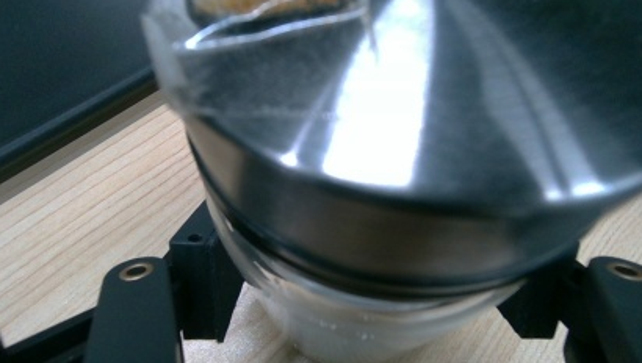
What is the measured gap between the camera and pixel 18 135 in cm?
16.9

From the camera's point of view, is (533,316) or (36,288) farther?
(36,288)

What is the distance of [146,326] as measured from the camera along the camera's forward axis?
55mm

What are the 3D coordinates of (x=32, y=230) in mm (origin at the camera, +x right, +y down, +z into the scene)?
(-131, 22, 152)

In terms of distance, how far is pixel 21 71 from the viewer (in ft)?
0.624

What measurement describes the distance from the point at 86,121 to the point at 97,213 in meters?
0.057

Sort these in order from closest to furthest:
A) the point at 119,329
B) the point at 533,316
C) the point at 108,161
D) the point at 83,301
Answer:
the point at 119,329 < the point at 533,316 < the point at 83,301 < the point at 108,161

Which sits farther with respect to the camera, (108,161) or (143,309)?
(108,161)

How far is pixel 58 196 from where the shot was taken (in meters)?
0.161

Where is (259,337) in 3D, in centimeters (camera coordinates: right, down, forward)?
(-2.2, 5.5, 12.0)

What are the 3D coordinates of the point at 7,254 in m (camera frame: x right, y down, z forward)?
(-0.136, 0.032, 0.145)

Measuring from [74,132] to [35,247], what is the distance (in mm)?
64

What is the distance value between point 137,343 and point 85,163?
0.154 metres

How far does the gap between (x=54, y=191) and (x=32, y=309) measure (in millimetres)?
58

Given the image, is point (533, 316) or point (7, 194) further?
point (7, 194)

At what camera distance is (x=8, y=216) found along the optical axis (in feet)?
0.508

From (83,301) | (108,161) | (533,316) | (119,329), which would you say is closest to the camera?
(119,329)

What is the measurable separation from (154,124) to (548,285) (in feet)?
0.620

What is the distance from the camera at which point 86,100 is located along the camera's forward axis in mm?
183

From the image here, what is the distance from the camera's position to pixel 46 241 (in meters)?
0.149

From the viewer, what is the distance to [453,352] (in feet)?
0.433

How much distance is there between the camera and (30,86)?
0.608ft

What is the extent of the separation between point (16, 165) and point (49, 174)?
0.65 inches
